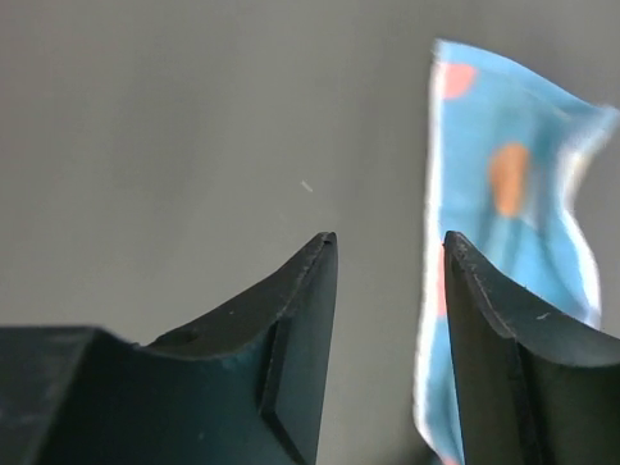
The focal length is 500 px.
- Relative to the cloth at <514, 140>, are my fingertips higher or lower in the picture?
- lower
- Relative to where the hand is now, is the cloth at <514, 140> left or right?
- right
